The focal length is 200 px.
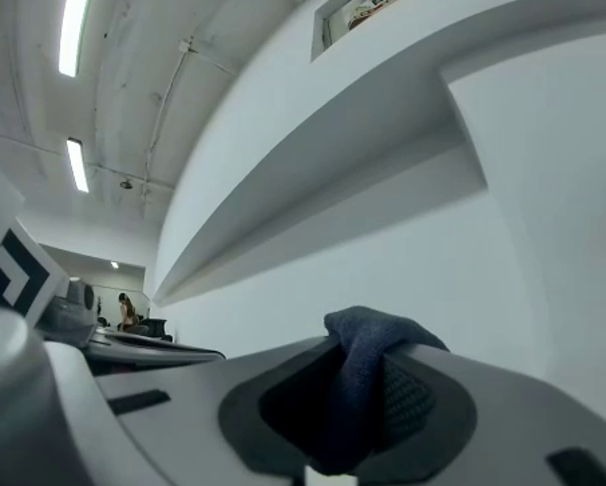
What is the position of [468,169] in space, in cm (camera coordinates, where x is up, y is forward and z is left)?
(11.7, 23.2, -25.1)

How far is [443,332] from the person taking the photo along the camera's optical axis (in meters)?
0.232

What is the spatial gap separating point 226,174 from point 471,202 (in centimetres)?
59.5

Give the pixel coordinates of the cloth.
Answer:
(353, 391)

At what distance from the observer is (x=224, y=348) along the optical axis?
32.67 inches

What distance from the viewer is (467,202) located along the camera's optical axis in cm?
23.1

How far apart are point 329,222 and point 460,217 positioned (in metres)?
0.271

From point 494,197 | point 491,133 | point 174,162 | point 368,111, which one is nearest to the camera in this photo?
point 491,133

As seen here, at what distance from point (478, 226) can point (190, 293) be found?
5.502ft

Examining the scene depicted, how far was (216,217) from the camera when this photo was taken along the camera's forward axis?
2.040 feet

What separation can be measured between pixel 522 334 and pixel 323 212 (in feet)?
1.434

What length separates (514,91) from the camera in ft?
0.353

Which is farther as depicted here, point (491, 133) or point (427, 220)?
point (427, 220)

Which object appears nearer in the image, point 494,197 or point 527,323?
point 527,323

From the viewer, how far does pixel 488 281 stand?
0.640 ft

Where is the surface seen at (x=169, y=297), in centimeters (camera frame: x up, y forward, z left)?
(-69.1, 245.7, 173.8)

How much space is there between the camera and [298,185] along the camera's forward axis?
47.5cm

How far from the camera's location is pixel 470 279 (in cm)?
21.6
